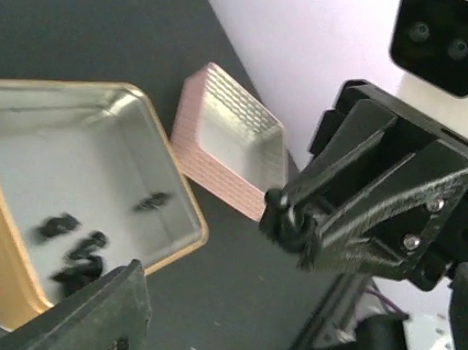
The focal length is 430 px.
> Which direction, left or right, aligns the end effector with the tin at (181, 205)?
Left
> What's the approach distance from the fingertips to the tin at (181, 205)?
30.4 centimetres
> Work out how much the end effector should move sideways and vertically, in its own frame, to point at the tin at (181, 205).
Left by 12.7 centimetres, then down by 18.4 centimetres
